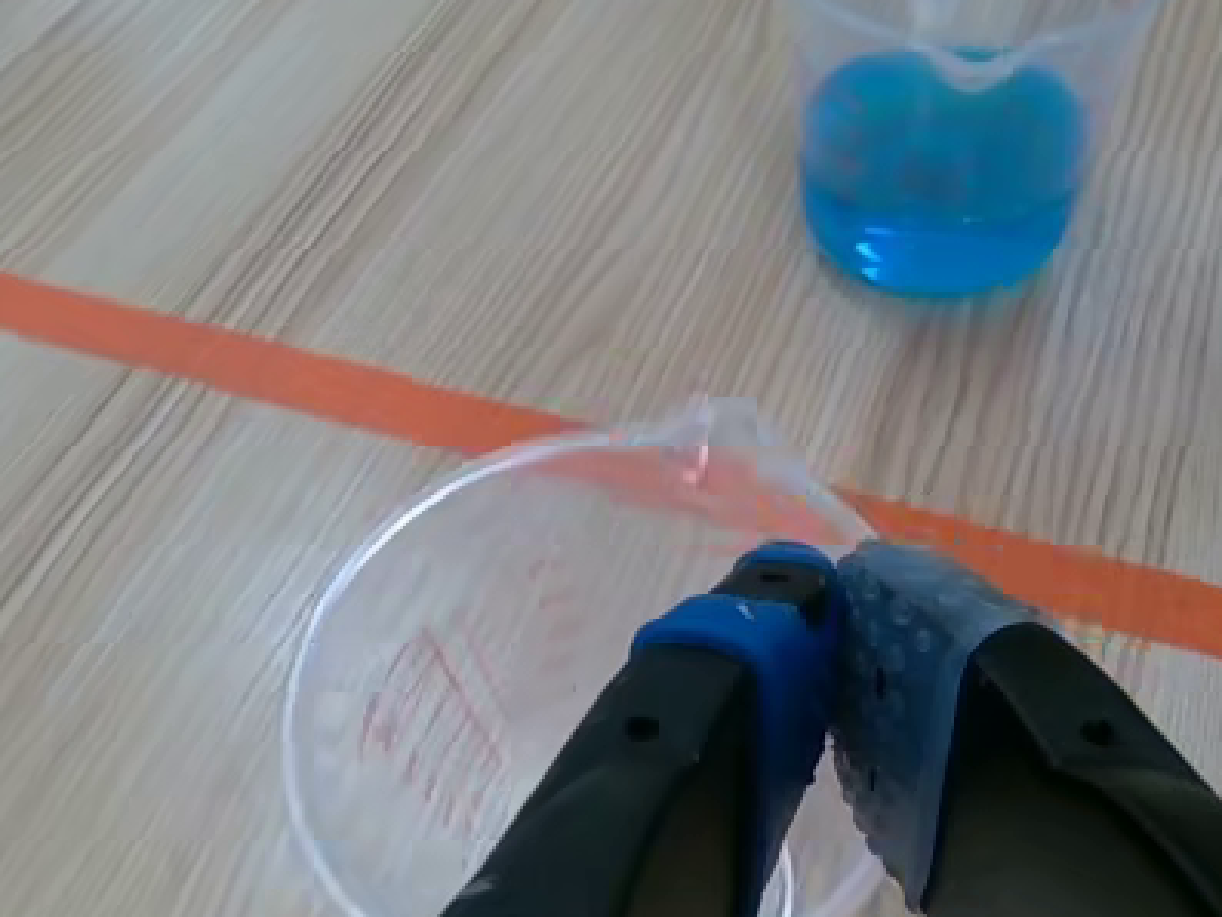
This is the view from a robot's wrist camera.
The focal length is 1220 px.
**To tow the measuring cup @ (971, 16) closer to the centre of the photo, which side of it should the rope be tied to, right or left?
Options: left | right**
left

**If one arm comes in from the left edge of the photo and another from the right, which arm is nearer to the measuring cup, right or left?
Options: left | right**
right

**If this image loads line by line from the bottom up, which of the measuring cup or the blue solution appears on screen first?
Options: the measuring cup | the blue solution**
the blue solution

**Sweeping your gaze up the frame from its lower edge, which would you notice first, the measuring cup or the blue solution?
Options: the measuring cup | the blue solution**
the blue solution

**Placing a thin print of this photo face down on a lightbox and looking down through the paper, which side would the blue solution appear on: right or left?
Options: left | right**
left

